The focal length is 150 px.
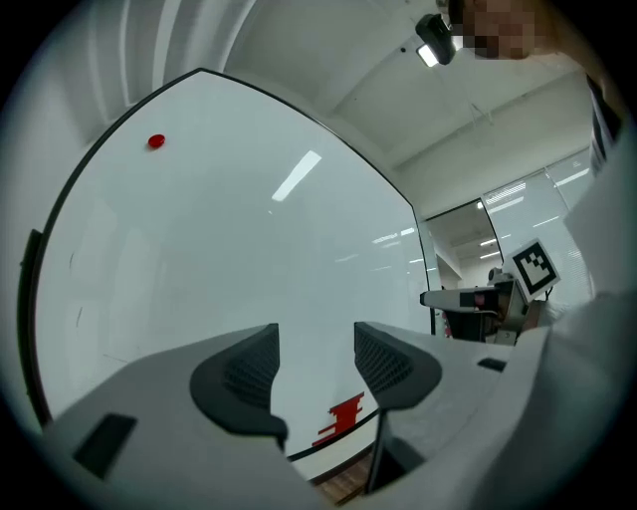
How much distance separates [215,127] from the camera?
0.218 meters

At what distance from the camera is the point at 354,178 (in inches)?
18.53

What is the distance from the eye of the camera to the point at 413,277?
56.7 centimetres

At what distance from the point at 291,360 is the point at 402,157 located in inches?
128.46

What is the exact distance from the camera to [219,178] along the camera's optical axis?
209 millimetres

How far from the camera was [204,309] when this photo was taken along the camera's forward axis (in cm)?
16.0

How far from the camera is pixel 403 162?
2.427m

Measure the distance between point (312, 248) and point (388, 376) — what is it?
245 mm

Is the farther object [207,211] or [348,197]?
[348,197]

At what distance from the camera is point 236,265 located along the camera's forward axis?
0.654ft

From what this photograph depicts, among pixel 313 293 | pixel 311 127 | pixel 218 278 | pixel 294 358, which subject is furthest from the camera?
pixel 311 127

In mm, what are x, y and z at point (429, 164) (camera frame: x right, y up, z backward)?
(2015, 1562, -2143)

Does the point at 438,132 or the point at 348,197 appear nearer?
the point at 348,197

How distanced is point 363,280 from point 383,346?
310 mm

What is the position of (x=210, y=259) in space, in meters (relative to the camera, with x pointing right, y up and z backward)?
(-0.146, -0.012, -0.180)

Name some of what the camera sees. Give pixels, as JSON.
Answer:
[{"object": "magnet", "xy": [155, 140]}]

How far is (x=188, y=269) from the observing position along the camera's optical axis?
0.159 metres

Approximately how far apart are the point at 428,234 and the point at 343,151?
2.212 meters
